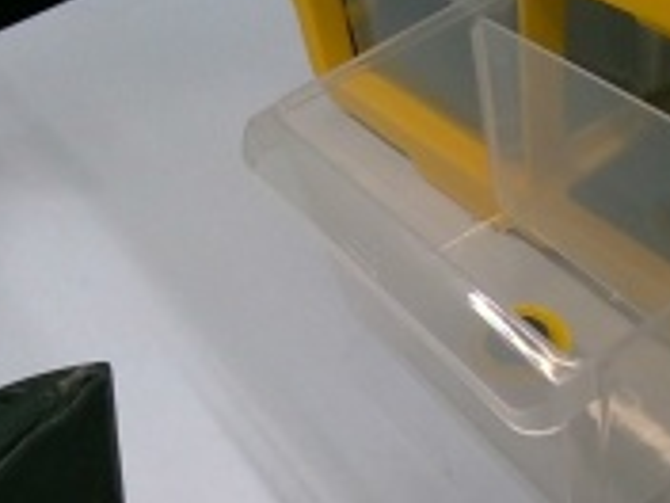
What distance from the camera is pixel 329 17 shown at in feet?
1.185

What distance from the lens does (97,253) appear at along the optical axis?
361mm

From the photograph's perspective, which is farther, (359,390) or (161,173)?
(161,173)

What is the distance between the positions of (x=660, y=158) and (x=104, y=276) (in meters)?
0.230

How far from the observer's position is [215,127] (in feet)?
1.340

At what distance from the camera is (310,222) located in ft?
0.651

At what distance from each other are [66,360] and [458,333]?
0.202 meters

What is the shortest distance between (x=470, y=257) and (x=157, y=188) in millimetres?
151

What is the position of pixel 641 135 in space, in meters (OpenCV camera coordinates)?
(0.077, -0.029, 0.203)

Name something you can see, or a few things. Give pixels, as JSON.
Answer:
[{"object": "clear drawer", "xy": [531, 280]}]

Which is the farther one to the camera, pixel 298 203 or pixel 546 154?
pixel 546 154

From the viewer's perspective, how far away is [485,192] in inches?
11.78

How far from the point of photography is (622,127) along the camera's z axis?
8.22 inches

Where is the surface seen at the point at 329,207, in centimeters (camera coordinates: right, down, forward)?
(-0.1, -1.0, 19.5)

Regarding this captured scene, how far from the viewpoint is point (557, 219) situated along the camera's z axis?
0.260 metres

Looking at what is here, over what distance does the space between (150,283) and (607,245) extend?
0.182 m

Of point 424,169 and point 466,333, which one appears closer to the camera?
point 466,333

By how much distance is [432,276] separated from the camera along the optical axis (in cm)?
16.8
